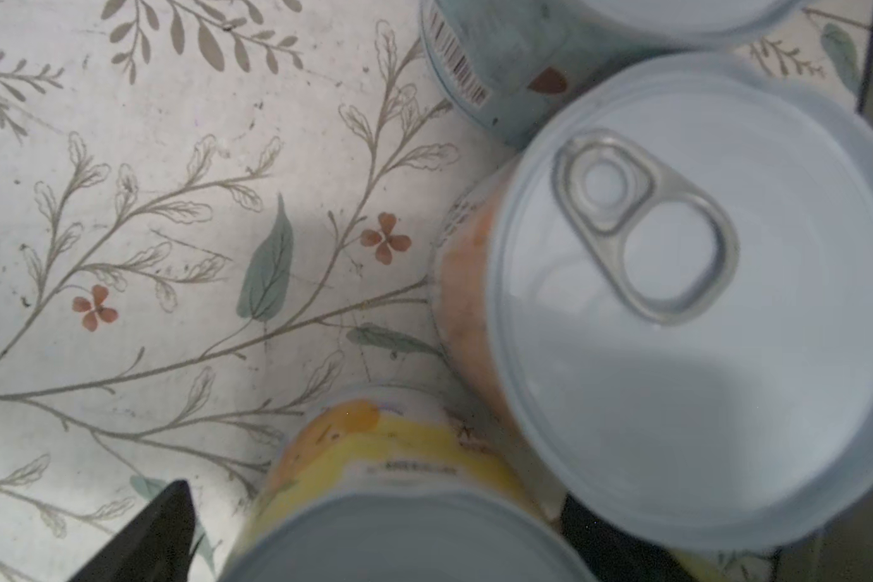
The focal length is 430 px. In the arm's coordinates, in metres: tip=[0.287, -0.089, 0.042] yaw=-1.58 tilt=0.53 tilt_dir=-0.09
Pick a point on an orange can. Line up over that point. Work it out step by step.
Orange can: at (704, 303)
Going straight down, the gripper lands at: (369, 450)
Gap right in the picture ~ 0.053 m
Gap up in the picture ~ 0.042 m
Picture right, in the arm's axes = (cos(yaw), sin(yaw)) = (cos(-1.58), sin(-1.58)) = (-0.009, -1.000)
Picture up, in the arm's axes = (-sin(yaw), cos(yaw)) = (1.000, -0.009)
Move = gap right * picture right + gap up * picture up = 0.053 * (-0.009, -1.000) + 0.042 * (1.000, -0.009) = (0.042, -0.053) m
New position = tip + move = (0.287, -0.089) + (0.042, -0.053) = (0.329, -0.142) m
Length of the move = sqrt(0.042**2 + (-0.053)**2) = 0.068 m
Lined up already (within 0.02 m)? 0.068 >= 0.02, so no
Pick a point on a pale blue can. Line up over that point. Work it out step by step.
Pale blue can: at (511, 31)
Going straight down, the gripper lands at: (369, 450)
Gap right in the picture ~ 0.028 m
Gap up in the picture ~ 0.094 m
Picture right, in the arm's axes = (cos(yaw), sin(yaw)) = (cos(-1.58), sin(-1.58)) = (-0.009, -1.000)
Picture up, in the arm's axes = (-sin(yaw), cos(yaw)) = (1.000, -0.009)
Move = gap right * picture right + gap up * picture up = 0.028 * (-0.009, -1.000) + 0.094 * (1.000, -0.009) = (0.094, -0.029) m
New position = tip + move = (0.287, -0.089) + (0.094, -0.029) = (0.381, -0.118) m
Length of the move = sqrt(0.094**2 + (-0.029)**2) = 0.098 m
Lined up already (within 0.02 m)? 0.098 >= 0.02, so no
